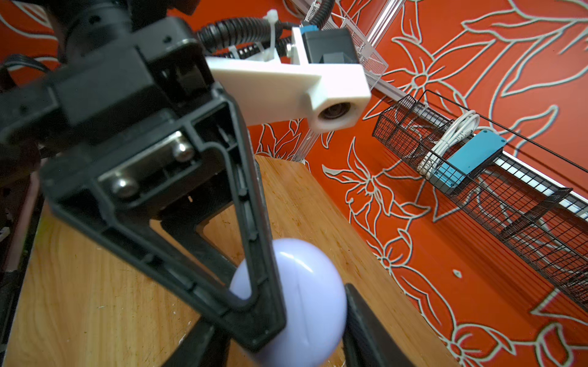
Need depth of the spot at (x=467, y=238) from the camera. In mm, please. About 523 mm.
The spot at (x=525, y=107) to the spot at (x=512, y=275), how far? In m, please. About 0.356 m.
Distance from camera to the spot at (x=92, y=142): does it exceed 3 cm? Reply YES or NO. YES.
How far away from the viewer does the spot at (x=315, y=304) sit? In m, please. About 0.077 m.
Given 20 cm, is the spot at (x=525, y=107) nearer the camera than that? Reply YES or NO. NO.
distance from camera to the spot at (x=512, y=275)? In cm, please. About 46.5 cm.
